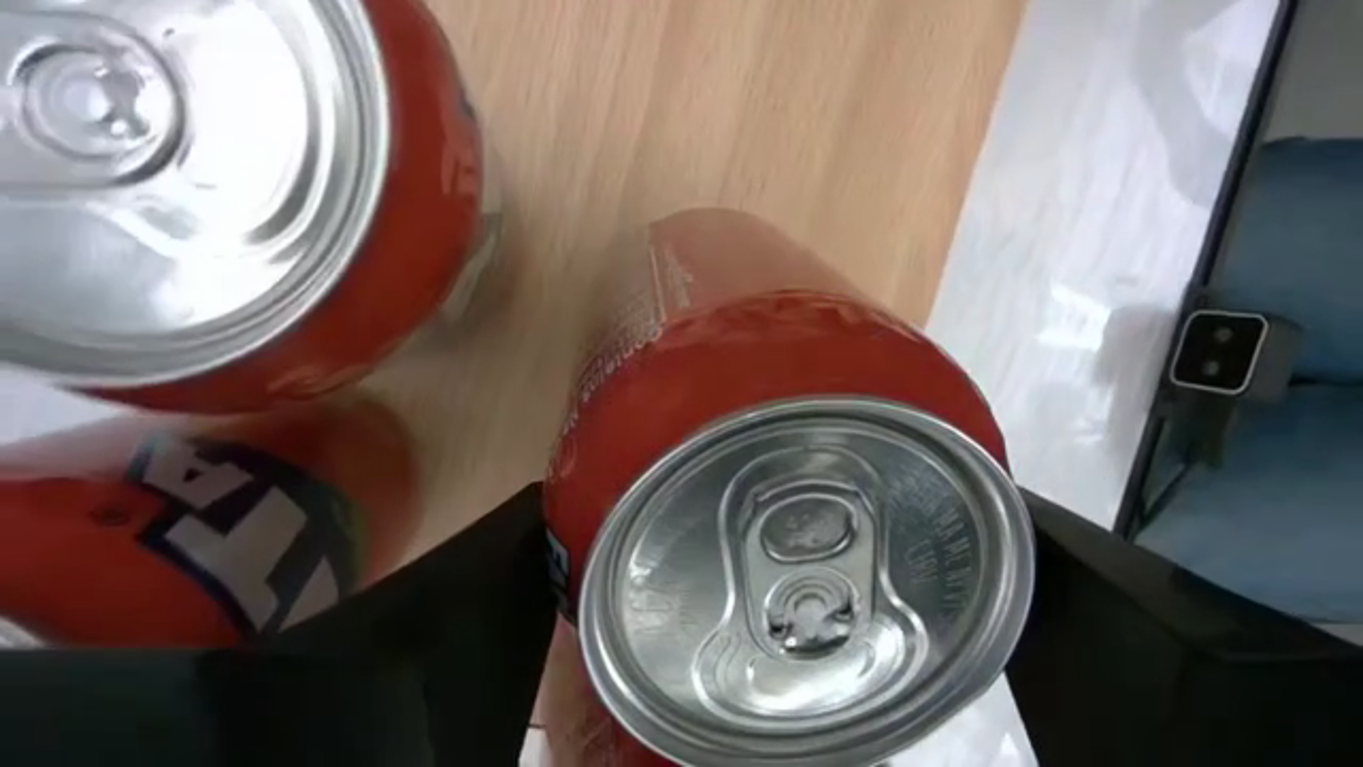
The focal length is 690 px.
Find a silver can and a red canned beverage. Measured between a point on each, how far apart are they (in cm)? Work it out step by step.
Silver can: at (806, 582), depth ≈ 8.2 cm
Red canned beverage: at (789, 512), depth ≈ 8.0 cm
Offset in the image plane ≈ 0.9 cm
Depth offset = 8.2 - 8.0 = 0.2 cm
Total distance = √(offset in the image plane² + depth offset²) = √(0.9² + 0.2²) = 0.9 cm
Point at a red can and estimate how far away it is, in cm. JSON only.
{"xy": [196, 531], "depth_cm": 9.1}
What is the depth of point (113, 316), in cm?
6.6
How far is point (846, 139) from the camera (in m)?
0.202
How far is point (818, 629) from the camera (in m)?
0.084
